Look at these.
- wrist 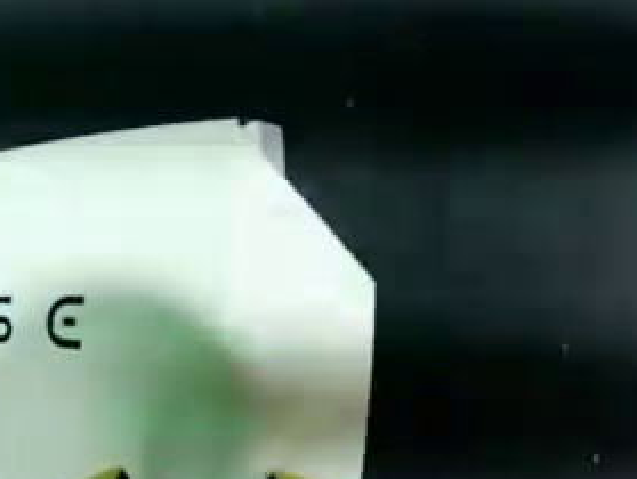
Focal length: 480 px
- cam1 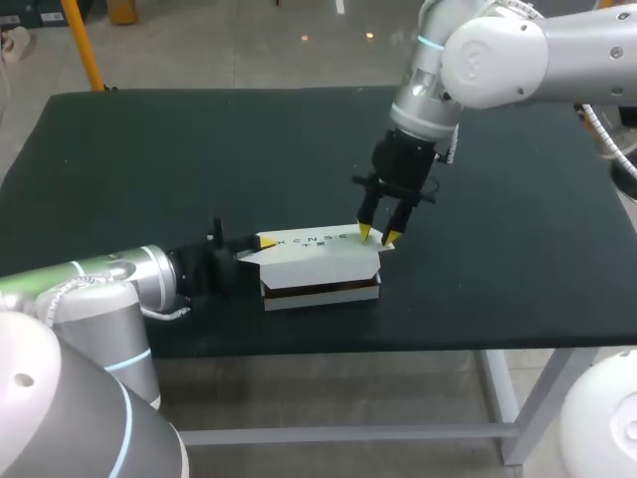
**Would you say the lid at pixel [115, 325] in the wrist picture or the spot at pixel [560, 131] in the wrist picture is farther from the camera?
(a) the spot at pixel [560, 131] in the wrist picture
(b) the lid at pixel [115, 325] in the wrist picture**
a

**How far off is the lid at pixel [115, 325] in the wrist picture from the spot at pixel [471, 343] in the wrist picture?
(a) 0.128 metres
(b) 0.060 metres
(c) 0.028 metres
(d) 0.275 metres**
a

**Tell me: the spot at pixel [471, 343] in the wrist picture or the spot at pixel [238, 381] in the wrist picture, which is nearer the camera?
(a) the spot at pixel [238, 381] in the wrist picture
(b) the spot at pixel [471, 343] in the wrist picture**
a

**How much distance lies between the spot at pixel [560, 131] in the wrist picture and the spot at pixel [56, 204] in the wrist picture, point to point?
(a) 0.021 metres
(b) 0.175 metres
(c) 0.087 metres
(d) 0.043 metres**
b

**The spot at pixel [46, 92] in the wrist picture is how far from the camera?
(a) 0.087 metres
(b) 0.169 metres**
b

